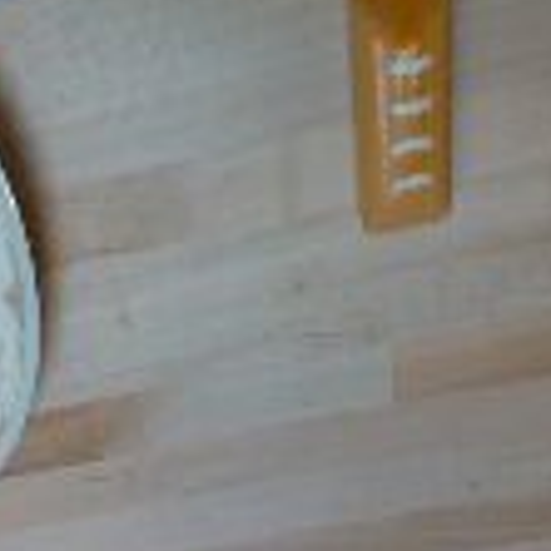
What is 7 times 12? 7 times 12 is 84.
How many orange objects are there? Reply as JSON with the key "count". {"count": 1}
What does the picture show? It shows a wooden surface from above, with an orange bar-shaped object at the top and part of a round, pale object at the left edge.
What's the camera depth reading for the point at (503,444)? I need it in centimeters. 41.2 cm
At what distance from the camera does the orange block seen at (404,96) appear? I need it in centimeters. 32.1 cm
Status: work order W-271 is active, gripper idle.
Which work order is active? The active work order is W-271.
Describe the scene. A light wooden surface made of joined strips fills most of the view. An orange, bar-shaped object with pale marks on it extends in from the top, right of center. Part of a round, whitish object with a pale rim shows at the left edge.
